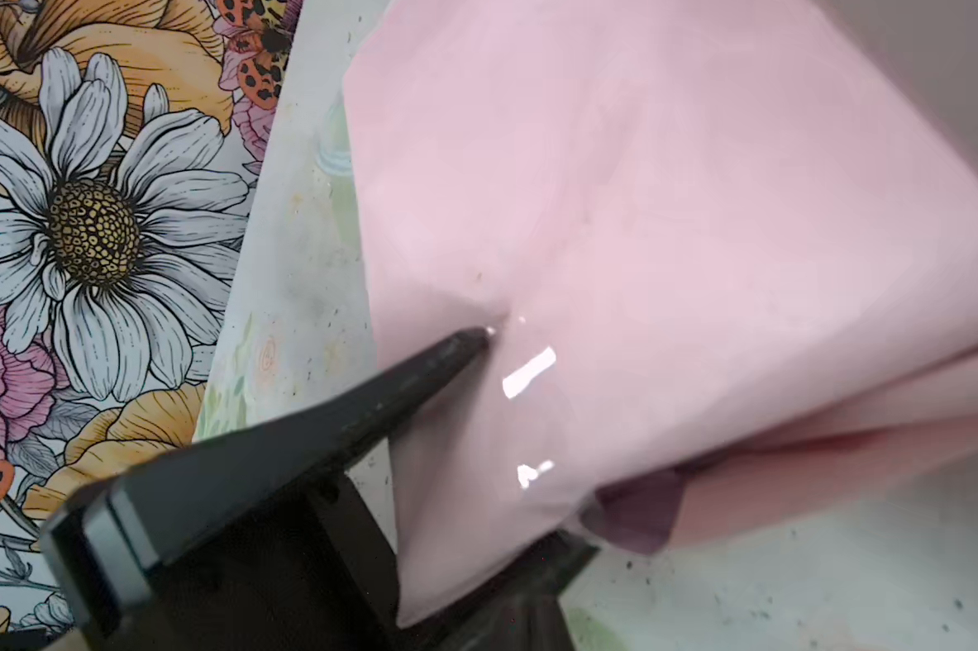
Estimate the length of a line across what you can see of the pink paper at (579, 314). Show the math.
Real size ≈ 13.0 cm
Edge pixels: (395, 500), (850, 41)
Size in pixels = √((850 − 395)² + (500 − 41)²) = 646 px
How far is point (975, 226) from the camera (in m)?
0.060
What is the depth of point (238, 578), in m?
0.129
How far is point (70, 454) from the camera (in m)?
0.614
